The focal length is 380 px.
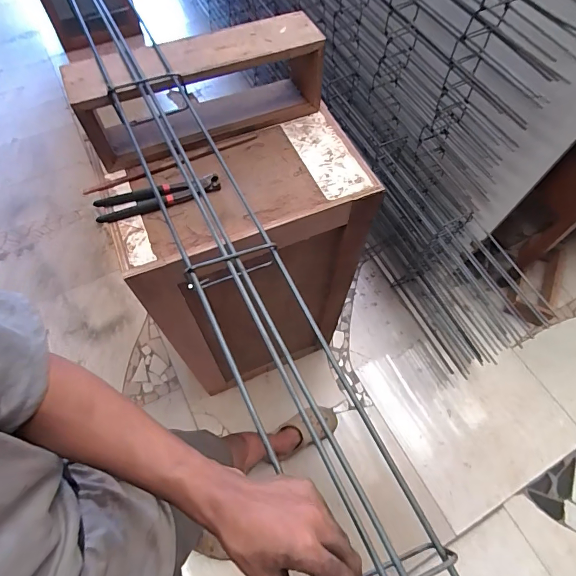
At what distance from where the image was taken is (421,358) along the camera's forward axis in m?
1.51

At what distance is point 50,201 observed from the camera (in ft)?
6.17

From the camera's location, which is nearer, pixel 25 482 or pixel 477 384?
pixel 25 482

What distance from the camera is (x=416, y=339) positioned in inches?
60.75

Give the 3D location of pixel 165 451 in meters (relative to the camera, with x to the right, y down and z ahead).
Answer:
(-0.107, 0.144, 0.340)

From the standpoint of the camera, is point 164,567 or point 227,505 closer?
point 227,505

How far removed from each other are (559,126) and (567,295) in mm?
871

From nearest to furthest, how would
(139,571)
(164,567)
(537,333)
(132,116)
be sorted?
1. (139,571)
2. (164,567)
3. (132,116)
4. (537,333)

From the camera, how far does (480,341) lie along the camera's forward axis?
1490mm

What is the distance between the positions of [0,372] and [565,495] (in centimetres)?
164.7

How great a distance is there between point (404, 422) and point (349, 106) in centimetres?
127.2

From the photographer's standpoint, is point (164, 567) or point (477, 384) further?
point (477, 384)

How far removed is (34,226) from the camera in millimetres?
1842

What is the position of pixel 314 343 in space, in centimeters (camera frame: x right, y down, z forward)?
(10.2, 21.2, 146.3)

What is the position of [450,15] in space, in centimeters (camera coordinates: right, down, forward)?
(49.7, -83.5, 115.0)

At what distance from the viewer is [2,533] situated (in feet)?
0.88

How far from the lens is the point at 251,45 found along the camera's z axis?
0.69m

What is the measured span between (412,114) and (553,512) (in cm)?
149.8

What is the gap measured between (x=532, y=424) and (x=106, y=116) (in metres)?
1.62

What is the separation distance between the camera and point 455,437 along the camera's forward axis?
1.37 metres

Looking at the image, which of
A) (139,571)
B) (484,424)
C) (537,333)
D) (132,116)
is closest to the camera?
(139,571)

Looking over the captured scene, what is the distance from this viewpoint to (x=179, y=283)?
693mm

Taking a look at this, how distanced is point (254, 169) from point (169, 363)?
103.3 cm
